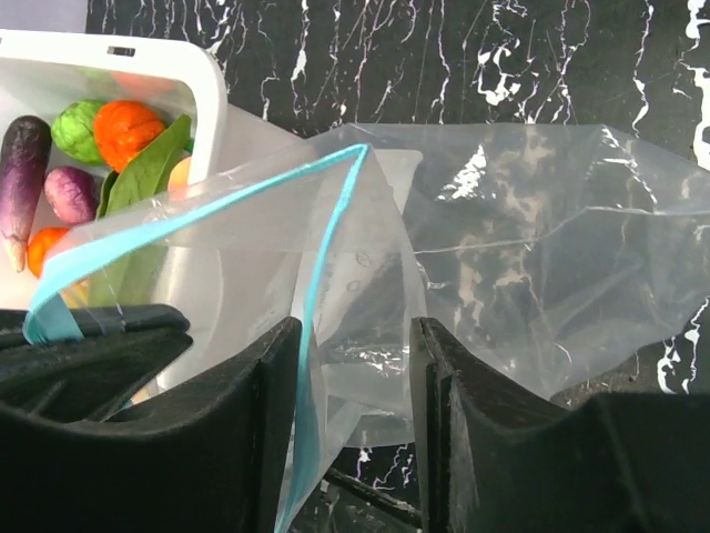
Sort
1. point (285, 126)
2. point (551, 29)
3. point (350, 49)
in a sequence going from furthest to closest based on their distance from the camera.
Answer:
point (285, 126) > point (350, 49) > point (551, 29)

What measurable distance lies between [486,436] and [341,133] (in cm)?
36.6

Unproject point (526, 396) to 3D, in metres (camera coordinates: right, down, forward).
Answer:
(0.030, 0.023, 0.083)

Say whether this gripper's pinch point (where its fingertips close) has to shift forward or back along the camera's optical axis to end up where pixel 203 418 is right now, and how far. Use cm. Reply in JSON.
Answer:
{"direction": "back", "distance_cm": 7.4}

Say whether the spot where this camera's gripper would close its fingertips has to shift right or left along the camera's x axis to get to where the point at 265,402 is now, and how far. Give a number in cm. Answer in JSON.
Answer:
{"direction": "left", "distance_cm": 2.0}

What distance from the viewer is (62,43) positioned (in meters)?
0.376

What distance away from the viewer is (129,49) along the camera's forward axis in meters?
0.327

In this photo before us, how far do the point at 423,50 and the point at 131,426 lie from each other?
14.22 inches

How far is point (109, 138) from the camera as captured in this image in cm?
48.5

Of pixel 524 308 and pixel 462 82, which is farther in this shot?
pixel 462 82

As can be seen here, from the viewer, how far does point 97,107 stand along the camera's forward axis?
0.535 meters

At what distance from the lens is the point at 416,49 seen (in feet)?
1.208

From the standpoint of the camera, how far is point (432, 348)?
11.5cm

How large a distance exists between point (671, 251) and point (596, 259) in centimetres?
4.3

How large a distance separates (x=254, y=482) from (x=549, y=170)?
0.284 metres

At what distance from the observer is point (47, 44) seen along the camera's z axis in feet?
1.285

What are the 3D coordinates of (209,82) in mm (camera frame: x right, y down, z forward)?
(-84, -106, 282)

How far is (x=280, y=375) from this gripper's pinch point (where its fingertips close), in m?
0.031

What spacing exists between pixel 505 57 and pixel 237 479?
12.90 inches

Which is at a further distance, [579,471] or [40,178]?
[40,178]

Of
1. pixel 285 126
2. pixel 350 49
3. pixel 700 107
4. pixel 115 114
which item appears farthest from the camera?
pixel 115 114

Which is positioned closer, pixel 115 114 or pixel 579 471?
pixel 579 471

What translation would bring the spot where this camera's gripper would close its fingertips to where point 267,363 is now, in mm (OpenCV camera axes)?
(-20, 4, -38)

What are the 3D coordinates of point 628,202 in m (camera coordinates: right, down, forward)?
(0.173, -0.040, 0.293)

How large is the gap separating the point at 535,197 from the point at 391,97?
141 mm

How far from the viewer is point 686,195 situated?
272 mm

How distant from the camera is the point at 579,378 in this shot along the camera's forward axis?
30.0cm
